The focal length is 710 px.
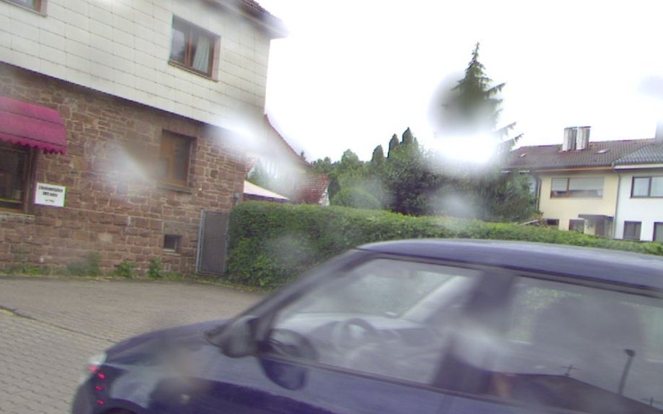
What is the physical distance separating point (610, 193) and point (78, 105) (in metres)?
35.6

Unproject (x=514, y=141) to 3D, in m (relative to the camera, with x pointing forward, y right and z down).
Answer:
(29.54, 7.72, -2.65)

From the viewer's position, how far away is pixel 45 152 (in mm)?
15147

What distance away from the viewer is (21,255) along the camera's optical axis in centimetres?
1467

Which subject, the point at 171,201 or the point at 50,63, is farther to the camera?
the point at 171,201

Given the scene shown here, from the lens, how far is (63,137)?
14.7m

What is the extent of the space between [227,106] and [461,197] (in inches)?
319

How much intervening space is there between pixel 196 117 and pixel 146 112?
130 centimetres

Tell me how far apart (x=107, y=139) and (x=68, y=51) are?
193cm

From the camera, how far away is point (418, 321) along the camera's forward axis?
3792mm

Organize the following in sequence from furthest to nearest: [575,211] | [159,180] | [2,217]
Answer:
[575,211] > [159,180] > [2,217]

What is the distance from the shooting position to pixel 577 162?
149 ft

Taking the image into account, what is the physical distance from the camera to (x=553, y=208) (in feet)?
153

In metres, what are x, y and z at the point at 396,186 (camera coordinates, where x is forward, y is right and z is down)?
(21.93, 2.05, -0.60)

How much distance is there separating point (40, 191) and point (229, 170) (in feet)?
17.3

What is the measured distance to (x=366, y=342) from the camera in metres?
3.11

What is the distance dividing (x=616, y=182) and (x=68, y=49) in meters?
36.0

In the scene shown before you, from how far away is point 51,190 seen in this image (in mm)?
15335

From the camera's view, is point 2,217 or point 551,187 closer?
point 2,217

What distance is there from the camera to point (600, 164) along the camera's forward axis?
43.2 m

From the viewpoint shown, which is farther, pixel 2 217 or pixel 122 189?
pixel 122 189

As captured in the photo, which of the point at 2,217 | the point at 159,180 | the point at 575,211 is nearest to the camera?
the point at 2,217

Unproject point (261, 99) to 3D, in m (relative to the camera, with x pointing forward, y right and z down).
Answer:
(19.91, -1.79, -2.76)
